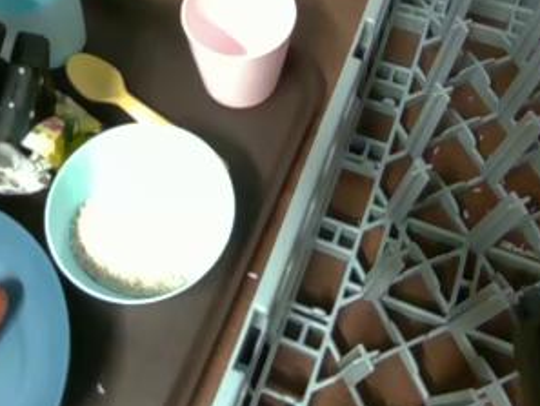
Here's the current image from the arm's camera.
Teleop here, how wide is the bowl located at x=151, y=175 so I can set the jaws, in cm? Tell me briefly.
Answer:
For the bowl located at x=151, y=175, the width is 12.0cm.
